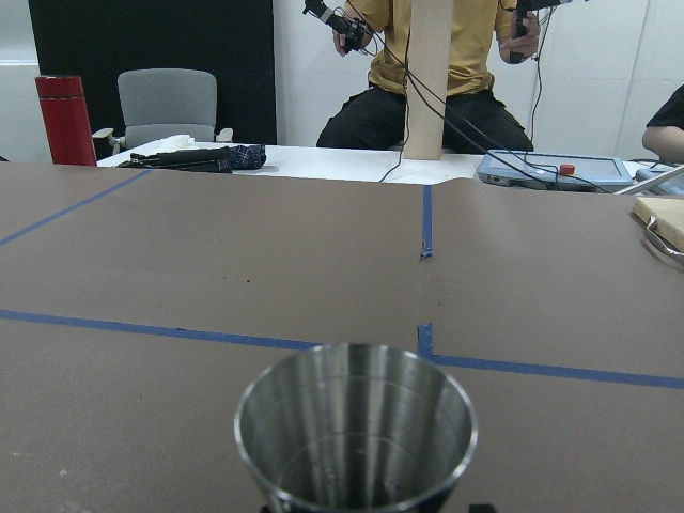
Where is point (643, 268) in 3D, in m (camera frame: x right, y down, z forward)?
(0.266, 0.008, 0.438)

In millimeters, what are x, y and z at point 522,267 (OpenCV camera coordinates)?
(158, 7, 438)

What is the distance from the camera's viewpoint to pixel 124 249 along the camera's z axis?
0.47 meters

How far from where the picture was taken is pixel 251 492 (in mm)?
221

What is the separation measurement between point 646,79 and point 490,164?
167.1cm

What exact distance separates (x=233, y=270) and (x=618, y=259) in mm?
349

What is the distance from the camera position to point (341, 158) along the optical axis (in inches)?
49.62

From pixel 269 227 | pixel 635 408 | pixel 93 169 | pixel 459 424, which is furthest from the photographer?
pixel 93 169

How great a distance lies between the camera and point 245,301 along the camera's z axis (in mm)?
378

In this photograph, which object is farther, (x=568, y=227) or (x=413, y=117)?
(x=413, y=117)

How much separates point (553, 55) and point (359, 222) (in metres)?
2.15

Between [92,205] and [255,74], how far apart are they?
191.0 cm

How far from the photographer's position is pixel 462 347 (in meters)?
0.33

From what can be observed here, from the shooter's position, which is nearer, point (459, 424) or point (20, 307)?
point (459, 424)

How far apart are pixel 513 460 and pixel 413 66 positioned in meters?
1.08

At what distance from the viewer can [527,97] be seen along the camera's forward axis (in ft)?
7.68

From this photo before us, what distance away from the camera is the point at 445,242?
0.49 metres

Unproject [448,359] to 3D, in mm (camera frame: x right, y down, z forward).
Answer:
(67, 63, 314)

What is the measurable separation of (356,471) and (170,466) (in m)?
0.14

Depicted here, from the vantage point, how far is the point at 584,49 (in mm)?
2229

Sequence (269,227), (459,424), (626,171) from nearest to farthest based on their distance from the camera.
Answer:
(459,424) < (269,227) < (626,171)

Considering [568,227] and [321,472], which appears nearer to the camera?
[321,472]

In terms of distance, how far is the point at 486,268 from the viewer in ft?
1.43
